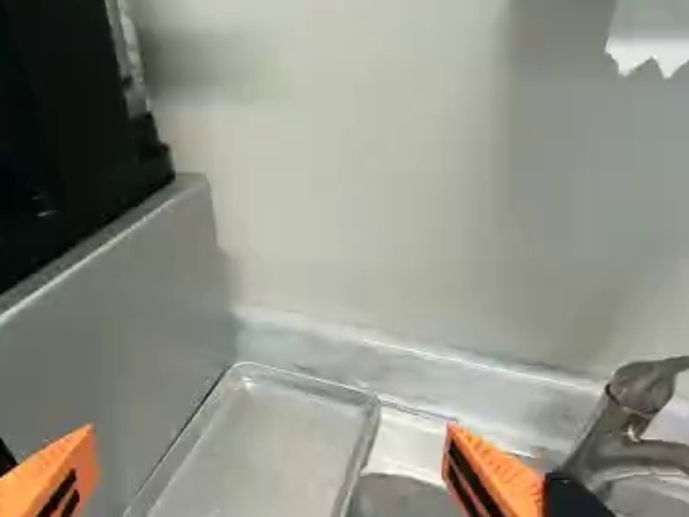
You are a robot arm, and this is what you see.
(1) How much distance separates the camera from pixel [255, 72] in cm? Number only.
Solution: 53.0
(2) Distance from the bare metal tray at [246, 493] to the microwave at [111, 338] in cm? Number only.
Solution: 25.8
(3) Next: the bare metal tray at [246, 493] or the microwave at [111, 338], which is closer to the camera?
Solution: microwave
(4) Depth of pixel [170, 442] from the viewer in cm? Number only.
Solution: 50.6
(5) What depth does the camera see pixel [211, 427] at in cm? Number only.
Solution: 57.0
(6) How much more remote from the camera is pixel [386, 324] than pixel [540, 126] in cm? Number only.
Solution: 14.9
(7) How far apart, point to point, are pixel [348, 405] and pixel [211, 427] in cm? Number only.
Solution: 20.2
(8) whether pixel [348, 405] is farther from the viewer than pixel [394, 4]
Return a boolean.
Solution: true
